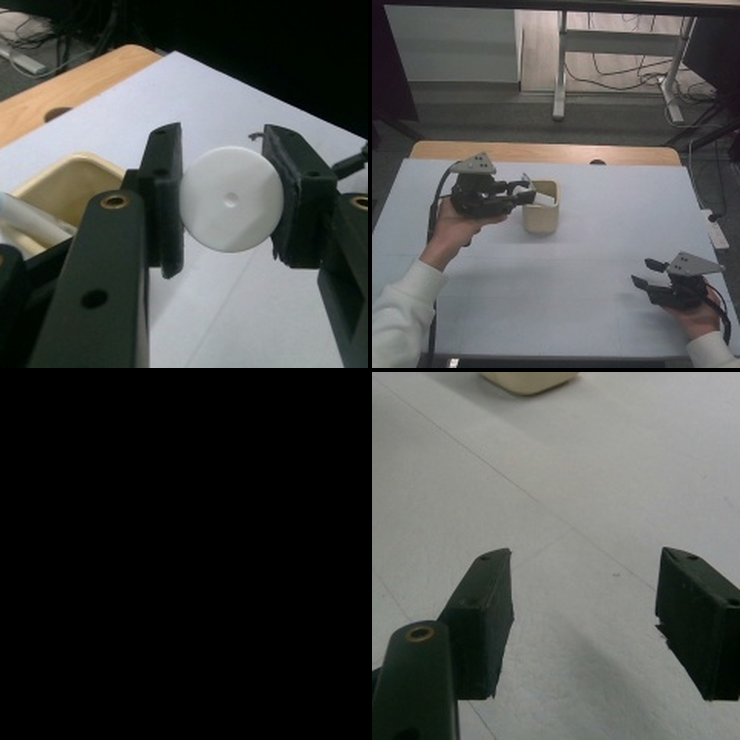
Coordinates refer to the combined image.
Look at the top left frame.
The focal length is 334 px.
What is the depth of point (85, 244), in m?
0.07
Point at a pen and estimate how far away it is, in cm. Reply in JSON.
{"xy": [19, 220], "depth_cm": 18.3}
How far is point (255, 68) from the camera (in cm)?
107.4
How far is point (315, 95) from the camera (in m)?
1.00
